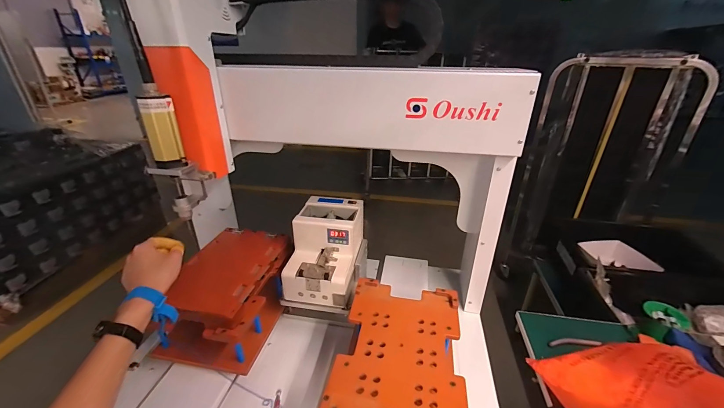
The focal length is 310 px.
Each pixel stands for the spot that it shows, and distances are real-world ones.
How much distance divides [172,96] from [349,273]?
0.43 metres

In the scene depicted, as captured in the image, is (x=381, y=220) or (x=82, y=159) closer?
(x=82, y=159)

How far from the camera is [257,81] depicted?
57.9cm

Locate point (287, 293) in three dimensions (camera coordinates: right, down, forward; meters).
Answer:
(-0.147, 0.178, 0.610)

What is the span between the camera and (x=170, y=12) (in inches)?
18.72

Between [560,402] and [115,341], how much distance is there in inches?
26.09

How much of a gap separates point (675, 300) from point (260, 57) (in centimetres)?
143.0

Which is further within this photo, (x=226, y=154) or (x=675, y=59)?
(x=675, y=59)

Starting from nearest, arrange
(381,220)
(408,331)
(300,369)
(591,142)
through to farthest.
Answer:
1. (408,331)
2. (300,369)
3. (591,142)
4. (381,220)

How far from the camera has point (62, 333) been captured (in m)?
1.48

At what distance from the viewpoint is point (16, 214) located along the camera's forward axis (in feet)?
4.66

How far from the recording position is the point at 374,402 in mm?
415

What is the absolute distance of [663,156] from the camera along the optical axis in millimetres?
1402

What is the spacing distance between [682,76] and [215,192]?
184.7 centimetres

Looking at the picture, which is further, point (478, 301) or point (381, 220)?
point (381, 220)

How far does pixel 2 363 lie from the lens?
1.31 metres

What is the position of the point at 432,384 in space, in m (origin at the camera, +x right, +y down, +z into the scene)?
(0.101, 0.257, 0.438)

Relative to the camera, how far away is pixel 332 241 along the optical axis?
24.64 inches

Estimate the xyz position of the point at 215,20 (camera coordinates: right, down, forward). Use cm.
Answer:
(-26.0, -32.7, 54.7)

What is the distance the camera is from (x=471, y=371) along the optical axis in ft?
1.92

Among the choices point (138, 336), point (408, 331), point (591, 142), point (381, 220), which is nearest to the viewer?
point (138, 336)

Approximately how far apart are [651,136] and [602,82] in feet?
1.06

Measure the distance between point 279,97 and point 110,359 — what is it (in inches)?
18.62
